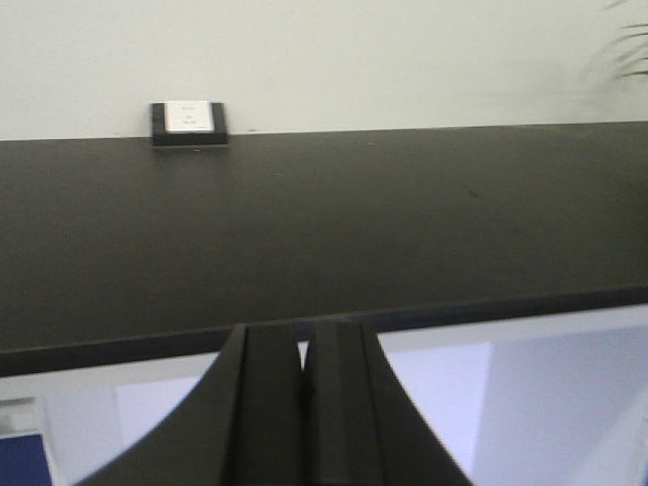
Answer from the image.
(1) How much more remote from the camera is pixel x=599, y=56 than pixel x=89, y=81 (cm)? Number only.
Solution: 26.9
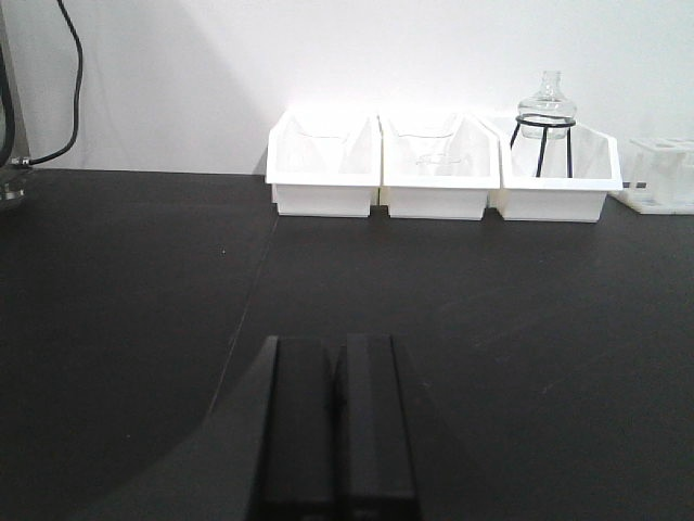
(2) How much more remote from the camera is pixel x=215, y=139 than pixel x=216, y=218 (cm)? Number only.
Solution: 18.1
